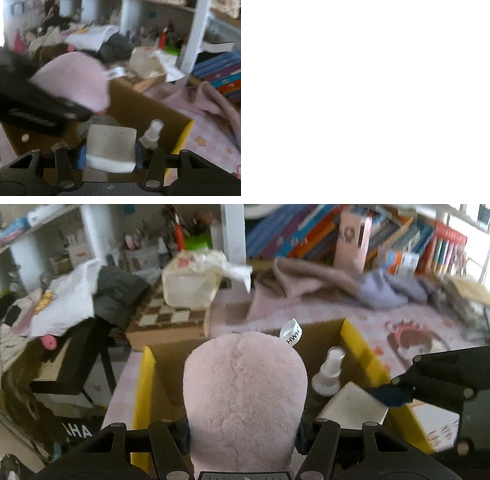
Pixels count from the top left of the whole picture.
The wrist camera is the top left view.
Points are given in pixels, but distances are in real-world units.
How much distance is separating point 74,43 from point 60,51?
0.235 ft

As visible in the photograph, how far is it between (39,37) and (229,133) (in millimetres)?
947

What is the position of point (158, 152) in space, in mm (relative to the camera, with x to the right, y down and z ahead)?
(25, 34, 86)

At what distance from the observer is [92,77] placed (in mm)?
149

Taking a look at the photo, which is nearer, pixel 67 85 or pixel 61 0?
pixel 67 85

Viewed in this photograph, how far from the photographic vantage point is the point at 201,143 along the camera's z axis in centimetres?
32.5

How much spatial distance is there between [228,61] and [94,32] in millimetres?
567

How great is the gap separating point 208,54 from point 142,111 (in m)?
0.43

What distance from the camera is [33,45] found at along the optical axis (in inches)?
24.98

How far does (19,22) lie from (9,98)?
2.48m

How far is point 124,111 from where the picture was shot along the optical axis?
0.954 feet

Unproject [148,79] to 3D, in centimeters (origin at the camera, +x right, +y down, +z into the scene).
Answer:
(8.7, -5.8, 44.6)

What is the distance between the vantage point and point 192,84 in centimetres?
50.3

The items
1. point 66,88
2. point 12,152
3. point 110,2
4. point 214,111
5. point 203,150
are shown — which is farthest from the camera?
point 110,2

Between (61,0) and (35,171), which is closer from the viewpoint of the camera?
(35,171)

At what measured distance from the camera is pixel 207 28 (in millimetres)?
566

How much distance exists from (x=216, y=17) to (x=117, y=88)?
0.49 meters

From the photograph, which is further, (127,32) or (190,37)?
(127,32)

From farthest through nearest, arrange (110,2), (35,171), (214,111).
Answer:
(110,2), (214,111), (35,171)

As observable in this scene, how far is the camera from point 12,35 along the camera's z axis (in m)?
1.69

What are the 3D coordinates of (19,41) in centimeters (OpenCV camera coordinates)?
(-156.3, -92.6, 177.9)

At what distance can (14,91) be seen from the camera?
3.02 inches

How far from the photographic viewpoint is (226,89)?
0.46m
